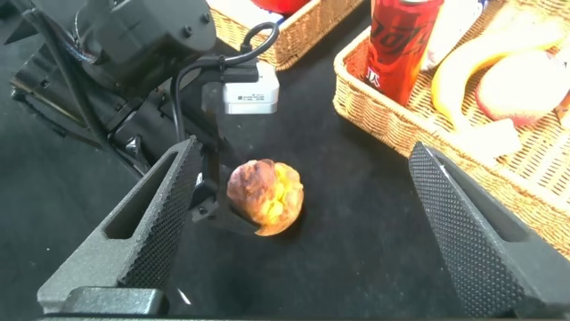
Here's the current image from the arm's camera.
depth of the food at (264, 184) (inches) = 10.7
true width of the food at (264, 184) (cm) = 6.4
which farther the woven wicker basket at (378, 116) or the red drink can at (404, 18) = woven wicker basket
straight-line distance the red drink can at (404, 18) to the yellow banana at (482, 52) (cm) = 17.0
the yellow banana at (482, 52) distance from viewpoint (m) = 0.335
